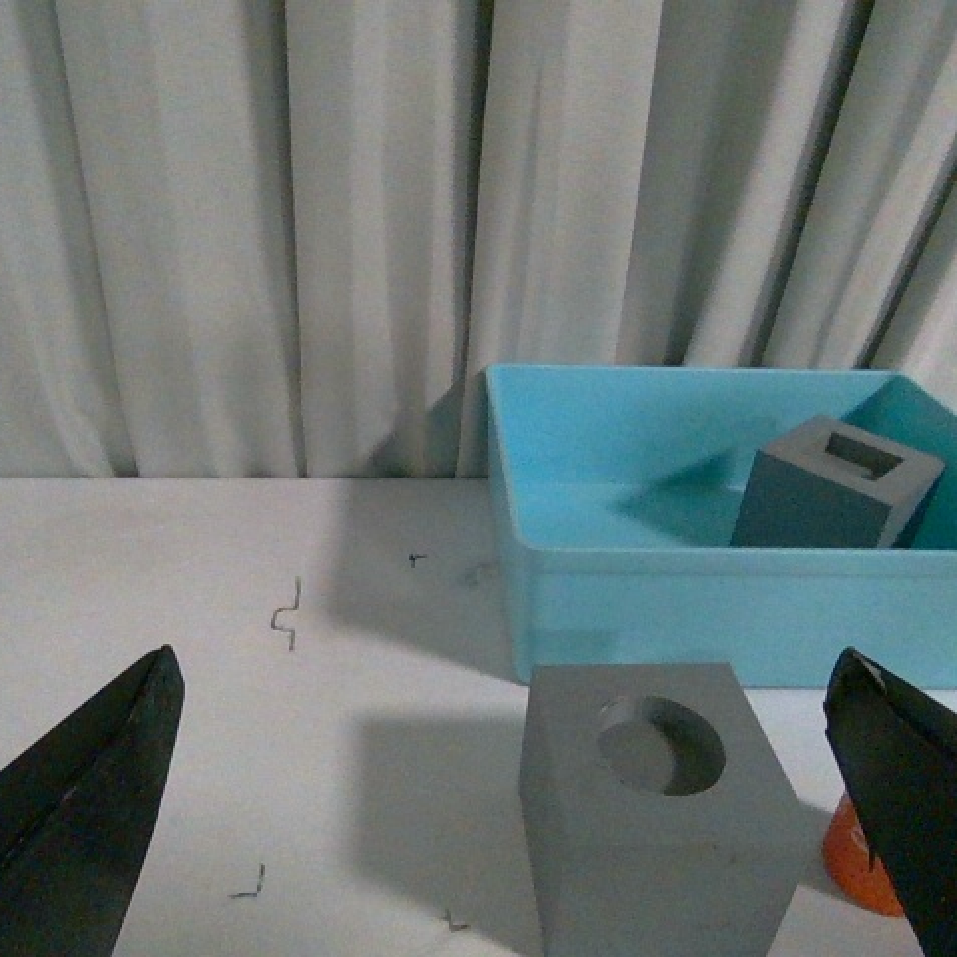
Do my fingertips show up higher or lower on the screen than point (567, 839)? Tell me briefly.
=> The fingertips are higher in the picture.
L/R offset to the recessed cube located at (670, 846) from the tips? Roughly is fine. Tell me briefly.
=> 8 cm to the right, approximately.
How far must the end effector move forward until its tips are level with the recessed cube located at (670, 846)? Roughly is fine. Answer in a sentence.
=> That'd be 10 cm.
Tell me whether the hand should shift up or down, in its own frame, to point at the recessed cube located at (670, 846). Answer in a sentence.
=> Move down.
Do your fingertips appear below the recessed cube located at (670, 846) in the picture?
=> No.
